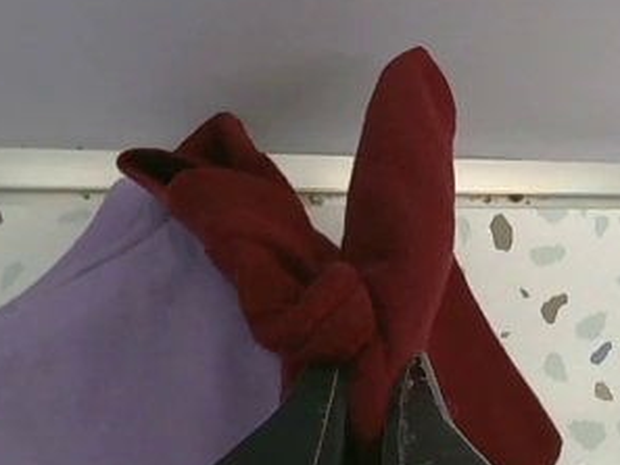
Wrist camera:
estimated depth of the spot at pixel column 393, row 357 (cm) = 13
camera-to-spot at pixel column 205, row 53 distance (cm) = 34
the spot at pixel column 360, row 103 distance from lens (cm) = 39
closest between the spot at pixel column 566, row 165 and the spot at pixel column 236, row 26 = spot at pixel column 236, row 26
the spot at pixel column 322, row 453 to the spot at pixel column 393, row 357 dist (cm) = 4
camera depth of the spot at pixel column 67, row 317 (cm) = 35
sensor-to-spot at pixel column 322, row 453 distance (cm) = 9
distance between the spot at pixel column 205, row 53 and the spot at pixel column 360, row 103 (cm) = 8
